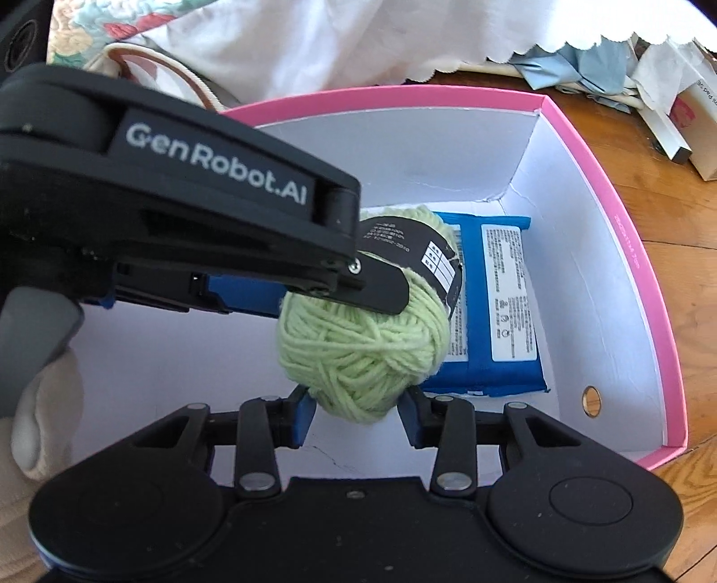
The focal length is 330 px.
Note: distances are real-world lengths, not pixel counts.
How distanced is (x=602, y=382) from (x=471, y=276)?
101 mm

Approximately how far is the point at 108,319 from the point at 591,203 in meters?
0.35

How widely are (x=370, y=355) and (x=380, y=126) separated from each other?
141mm

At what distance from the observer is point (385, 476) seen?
180 mm

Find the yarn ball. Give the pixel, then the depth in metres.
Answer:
(358, 350), 0.105 metres

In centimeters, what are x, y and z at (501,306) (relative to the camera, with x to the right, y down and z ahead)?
(8.7, -0.2, 18.6)

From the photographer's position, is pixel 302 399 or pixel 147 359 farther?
pixel 147 359

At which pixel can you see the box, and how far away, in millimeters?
[628, 268], 115 millimeters

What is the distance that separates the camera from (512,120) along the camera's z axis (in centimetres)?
16.9

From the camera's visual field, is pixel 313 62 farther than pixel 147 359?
Yes

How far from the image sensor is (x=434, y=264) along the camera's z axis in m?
0.14

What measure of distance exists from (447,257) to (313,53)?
0.24 meters

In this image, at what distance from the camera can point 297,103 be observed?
155mm

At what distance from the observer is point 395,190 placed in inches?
9.11

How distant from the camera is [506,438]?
79mm

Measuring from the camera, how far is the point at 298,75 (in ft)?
0.85

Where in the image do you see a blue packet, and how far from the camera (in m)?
(493, 314), 0.184 m

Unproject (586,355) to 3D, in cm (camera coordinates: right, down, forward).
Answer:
(13.3, 2.6, 15.7)

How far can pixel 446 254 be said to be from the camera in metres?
0.14

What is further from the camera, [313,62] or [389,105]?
[313,62]
